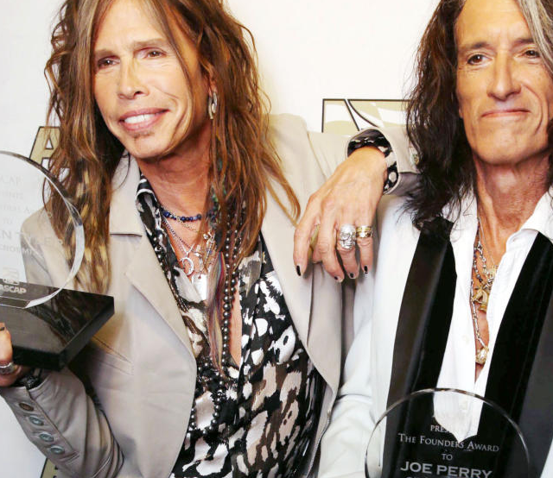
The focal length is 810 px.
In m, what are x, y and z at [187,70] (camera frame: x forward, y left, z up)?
(1.33, 0.14, 0.27)

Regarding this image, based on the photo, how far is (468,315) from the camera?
1202 millimetres

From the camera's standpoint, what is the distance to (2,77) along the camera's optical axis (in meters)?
1.79

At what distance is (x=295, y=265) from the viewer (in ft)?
4.31

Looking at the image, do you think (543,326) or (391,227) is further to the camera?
(391,227)

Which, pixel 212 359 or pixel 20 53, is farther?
pixel 20 53

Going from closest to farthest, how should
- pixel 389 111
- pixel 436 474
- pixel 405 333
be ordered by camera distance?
pixel 436 474
pixel 405 333
pixel 389 111

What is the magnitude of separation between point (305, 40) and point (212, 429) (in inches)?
31.7

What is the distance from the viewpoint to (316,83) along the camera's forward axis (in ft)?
5.47

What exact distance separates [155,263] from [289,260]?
0.73ft

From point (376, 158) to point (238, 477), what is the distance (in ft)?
1.88

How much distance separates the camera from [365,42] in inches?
64.3

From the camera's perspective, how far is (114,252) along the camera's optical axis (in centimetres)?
136

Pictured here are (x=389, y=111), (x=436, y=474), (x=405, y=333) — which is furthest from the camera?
(x=389, y=111)

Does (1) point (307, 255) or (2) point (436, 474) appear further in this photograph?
(1) point (307, 255)

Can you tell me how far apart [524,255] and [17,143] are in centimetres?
115

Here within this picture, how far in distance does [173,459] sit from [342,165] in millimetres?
550

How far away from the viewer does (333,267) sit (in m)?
1.20

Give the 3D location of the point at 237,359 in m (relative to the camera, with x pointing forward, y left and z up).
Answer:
(1.34, 0.06, -0.20)

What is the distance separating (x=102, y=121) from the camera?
4.68 feet

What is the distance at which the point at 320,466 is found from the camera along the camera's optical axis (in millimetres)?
1326

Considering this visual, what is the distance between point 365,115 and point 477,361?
66 cm

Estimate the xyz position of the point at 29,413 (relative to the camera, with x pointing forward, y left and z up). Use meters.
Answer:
(1.26, 0.38, -0.27)
